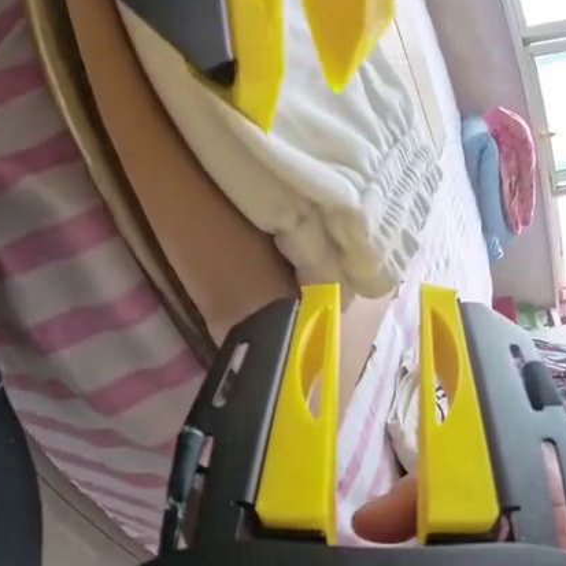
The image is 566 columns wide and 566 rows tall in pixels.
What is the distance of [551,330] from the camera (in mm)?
2695

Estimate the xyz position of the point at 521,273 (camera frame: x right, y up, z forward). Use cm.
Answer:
(220.1, 10.3, 311.7)

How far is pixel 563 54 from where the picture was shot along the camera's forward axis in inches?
88.88

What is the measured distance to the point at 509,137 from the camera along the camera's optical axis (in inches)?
81.91

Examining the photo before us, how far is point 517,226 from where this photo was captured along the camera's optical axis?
228.7 cm

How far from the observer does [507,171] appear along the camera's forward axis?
7.057 ft

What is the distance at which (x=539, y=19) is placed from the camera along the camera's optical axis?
2208 mm

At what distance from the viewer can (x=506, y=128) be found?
81.38 inches

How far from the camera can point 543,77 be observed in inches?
95.78

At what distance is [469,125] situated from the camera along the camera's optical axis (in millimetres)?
2254
